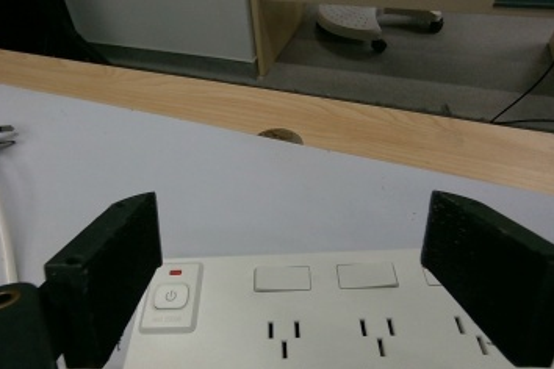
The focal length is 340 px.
If the power strip is pushed straight away from the power button at [171, 294], which way does the power strip slide in the image, left or right?
Answer:
Right
Does moving the power strip a short way to the right in the image take it farther from the power button at [171, 294]?
Answer:
Yes
